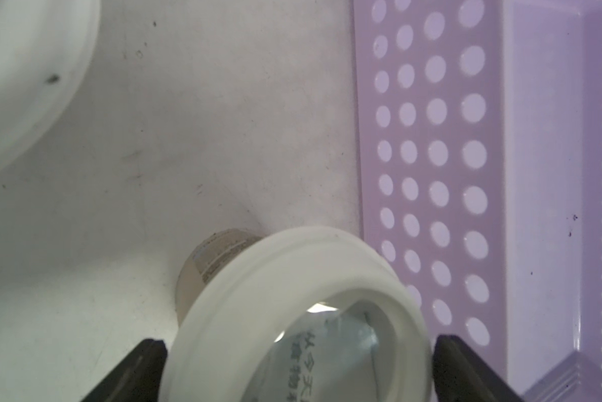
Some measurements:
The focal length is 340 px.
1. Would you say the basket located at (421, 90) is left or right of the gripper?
right
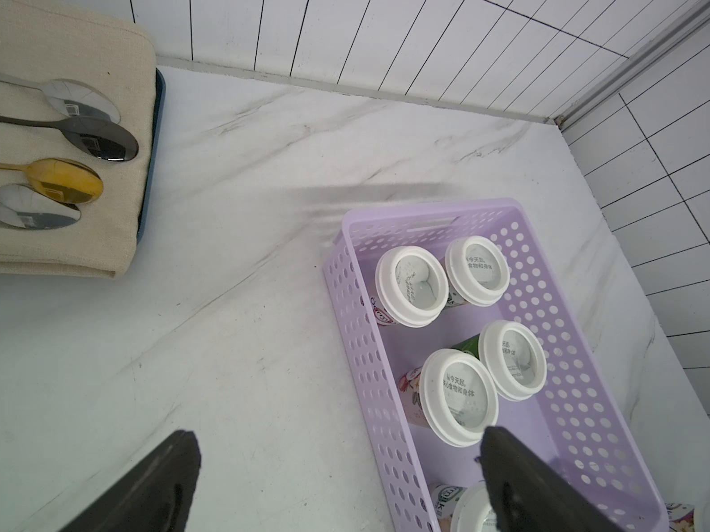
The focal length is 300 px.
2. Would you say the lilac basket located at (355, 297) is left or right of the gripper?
right
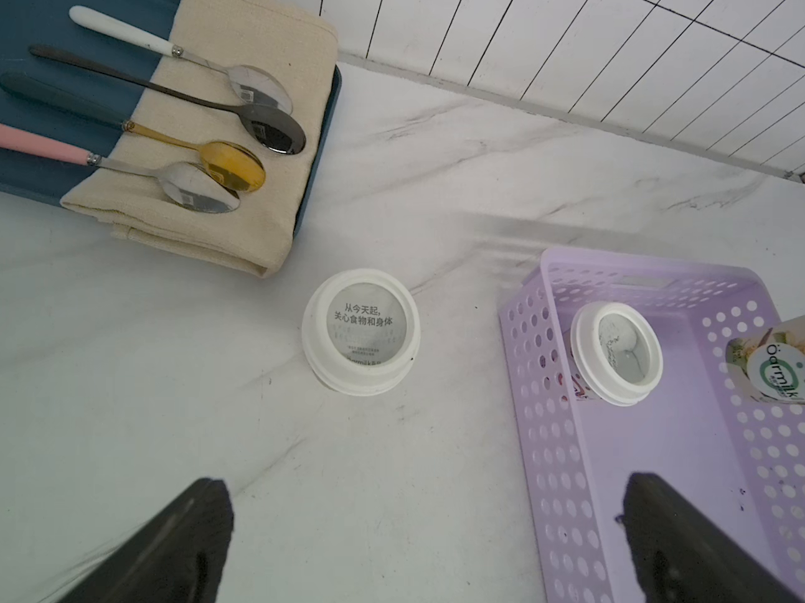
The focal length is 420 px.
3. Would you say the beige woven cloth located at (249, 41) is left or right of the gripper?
left
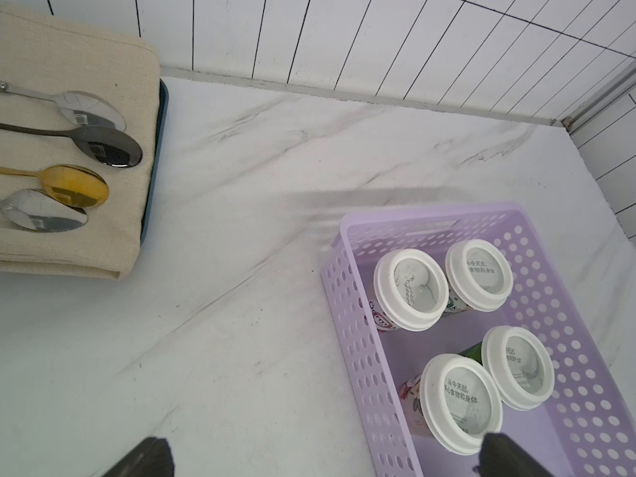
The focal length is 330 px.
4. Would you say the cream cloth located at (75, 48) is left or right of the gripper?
left
